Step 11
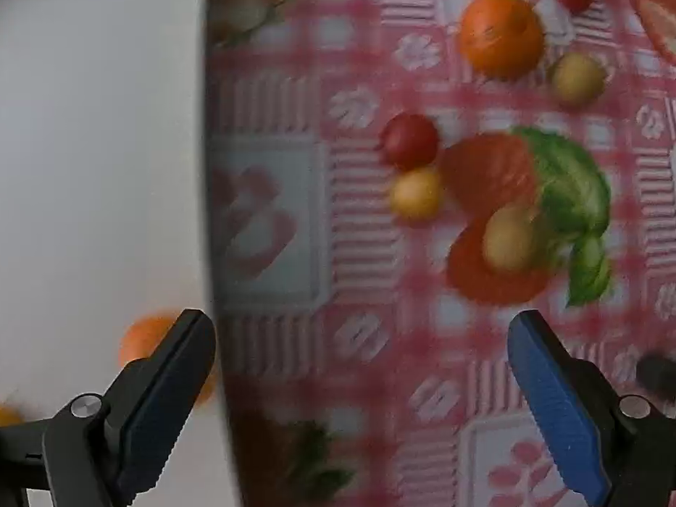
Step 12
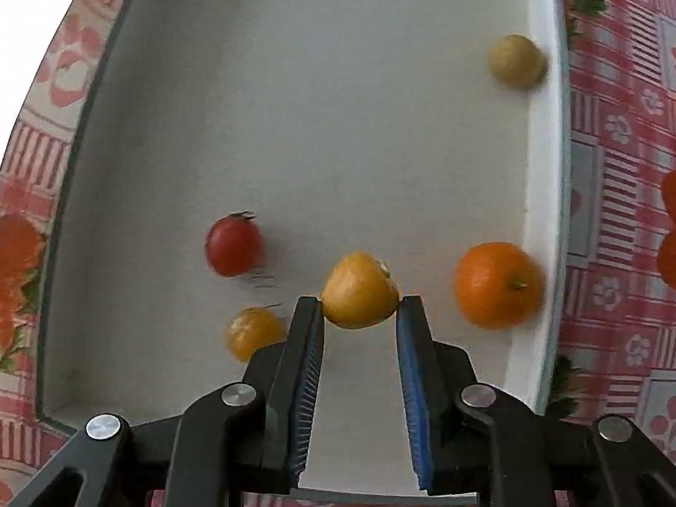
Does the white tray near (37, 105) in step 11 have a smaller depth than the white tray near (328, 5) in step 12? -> Yes.
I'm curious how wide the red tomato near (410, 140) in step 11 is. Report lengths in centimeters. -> 2.5
